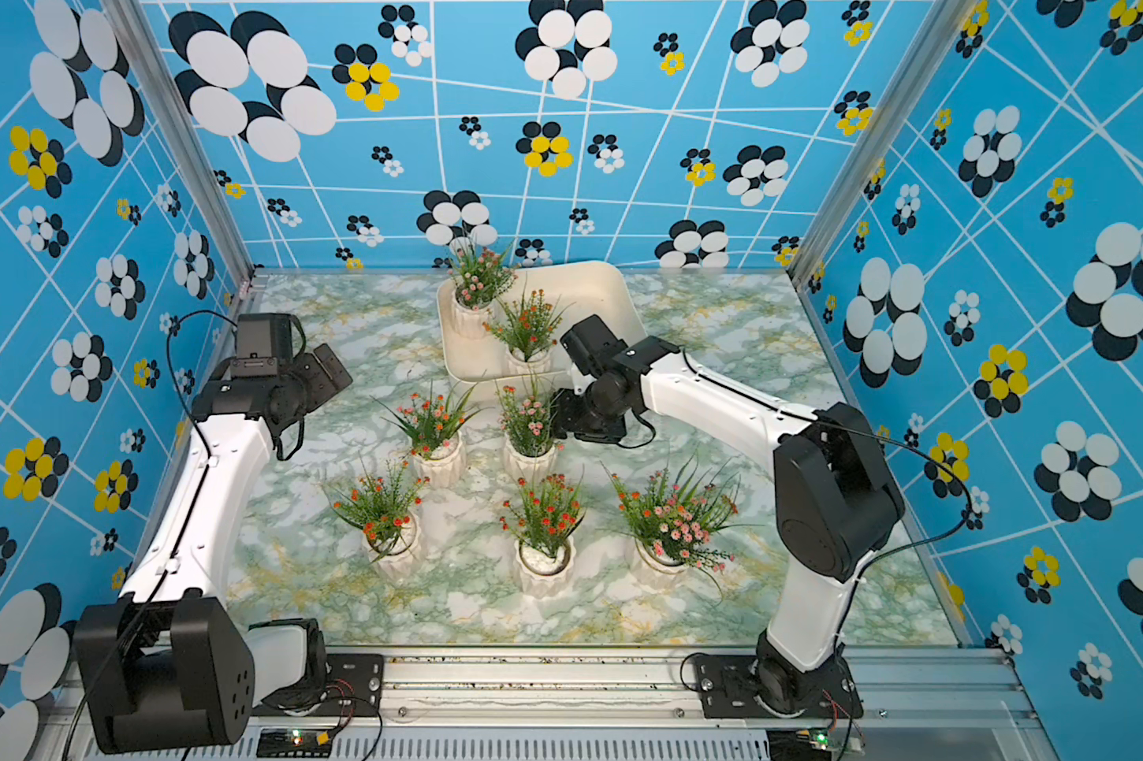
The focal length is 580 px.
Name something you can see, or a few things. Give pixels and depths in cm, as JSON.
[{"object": "back left potted gypsophila", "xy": [479, 276], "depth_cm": 102.1}, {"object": "front left potted gypsophila", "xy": [387, 509], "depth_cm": 78.7}, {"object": "front right pink potted gypsophila", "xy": [678, 523], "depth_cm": 73.5}, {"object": "front centre potted gypsophila", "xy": [541, 520], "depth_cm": 73.7}, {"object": "middle left potted gypsophila", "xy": [433, 424], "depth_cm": 85.1}]
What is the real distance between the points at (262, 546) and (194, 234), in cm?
58.3
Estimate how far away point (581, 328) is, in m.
0.752
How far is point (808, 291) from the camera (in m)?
1.243
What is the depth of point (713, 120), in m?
1.004
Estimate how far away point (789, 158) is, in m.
1.060
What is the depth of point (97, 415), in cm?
82.1
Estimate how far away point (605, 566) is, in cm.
85.2
